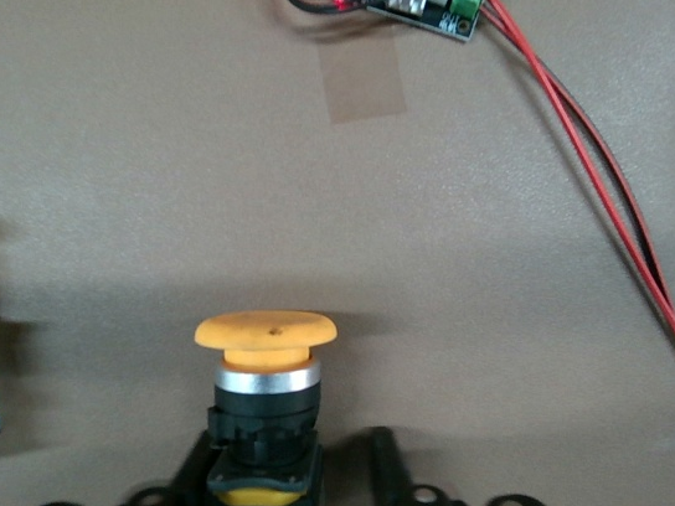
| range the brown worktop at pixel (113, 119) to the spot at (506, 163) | 12 cm |
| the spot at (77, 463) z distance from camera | 15 cm |
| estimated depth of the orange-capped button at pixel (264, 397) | 12 cm |
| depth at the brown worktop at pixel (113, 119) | 15 cm |
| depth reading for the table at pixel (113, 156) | 15 cm |
